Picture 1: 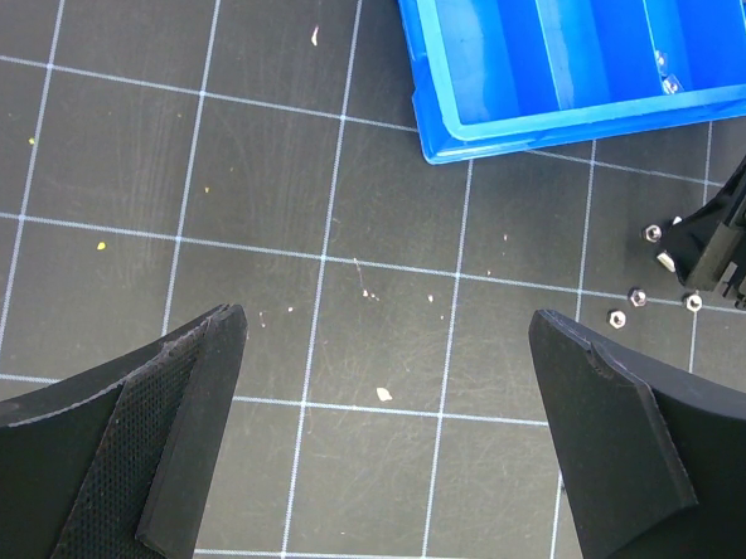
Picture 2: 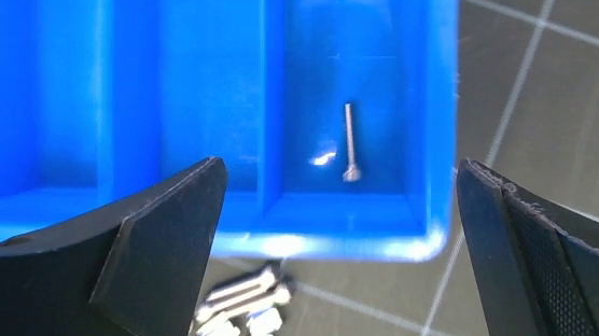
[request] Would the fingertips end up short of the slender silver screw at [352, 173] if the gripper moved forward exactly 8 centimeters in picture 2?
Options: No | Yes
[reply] No
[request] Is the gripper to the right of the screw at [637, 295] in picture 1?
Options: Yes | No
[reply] No
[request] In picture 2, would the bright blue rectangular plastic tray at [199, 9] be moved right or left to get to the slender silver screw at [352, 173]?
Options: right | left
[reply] right
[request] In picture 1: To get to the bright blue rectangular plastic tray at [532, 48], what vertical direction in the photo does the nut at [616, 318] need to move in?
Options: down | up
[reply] up
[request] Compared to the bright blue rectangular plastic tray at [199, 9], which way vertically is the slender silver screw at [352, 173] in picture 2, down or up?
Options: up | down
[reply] down
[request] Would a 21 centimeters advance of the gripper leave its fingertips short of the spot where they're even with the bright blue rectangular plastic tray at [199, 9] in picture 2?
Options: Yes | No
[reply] No
